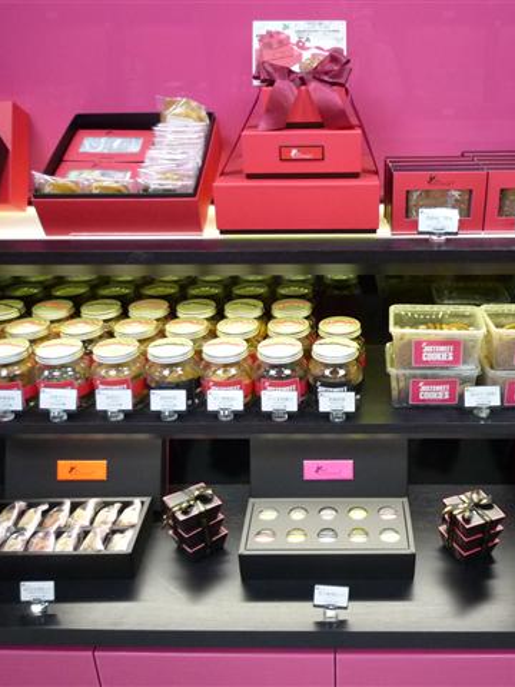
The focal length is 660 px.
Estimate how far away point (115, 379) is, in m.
1.171
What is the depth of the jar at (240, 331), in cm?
131.4
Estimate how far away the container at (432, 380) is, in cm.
106.8
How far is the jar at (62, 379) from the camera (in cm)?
122.4
